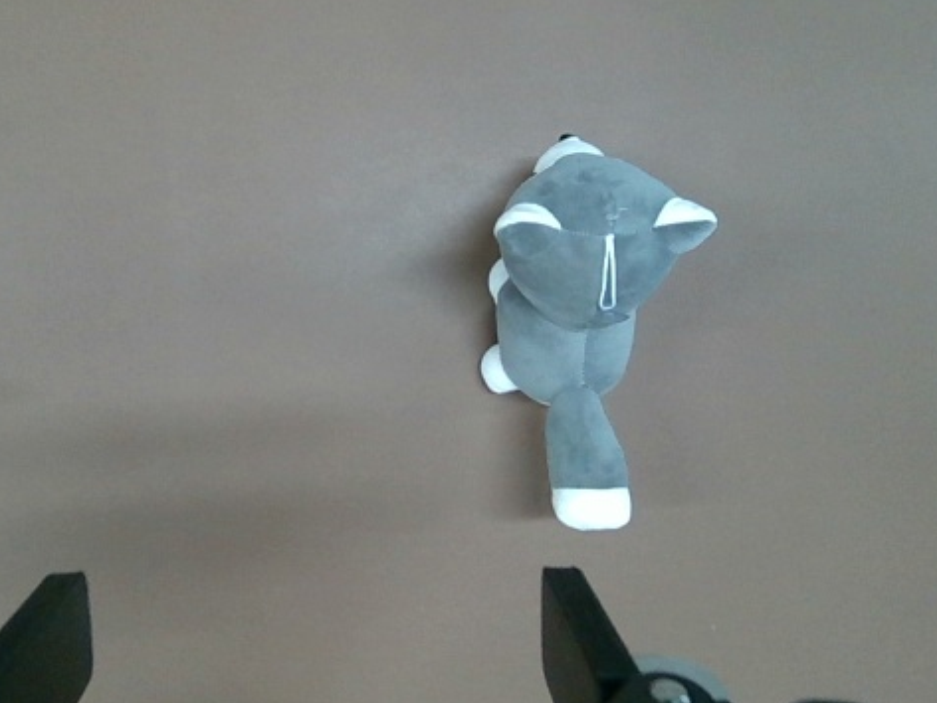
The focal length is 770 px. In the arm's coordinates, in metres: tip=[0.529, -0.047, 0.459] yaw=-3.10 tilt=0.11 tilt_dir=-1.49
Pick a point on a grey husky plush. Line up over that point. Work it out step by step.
Grey husky plush: at (593, 230)
Spot straight below the gripper: (352, 373)
Offset right in the image: about 0.154 m
Offset up in the image: about 0.101 m
Image right, in the arm's axes = (cos(yaw), sin(yaw)) = (cos(-3.10), sin(-3.10)) = (-0.999, -0.042)
Image up, in the arm's axes = (-sin(yaw), cos(yaw)) = (0.042, -0.999)
Move = offset right * image right + offset up * image up = 0.154 * (-0.999, -0.042) + 0.101 * (0.042, -0.999) = (-0.150, -0.107) m
New position = tip + move = (0.529, -0.047) + (-0.150, -0.107) = (0.379, -0.154) m
Length of the move = sqrt((-0.150)^2 + (-0.107)^2) = 0.184 m
Already lined up (within 0.02 m)? 0.184 >= 0.02, so no
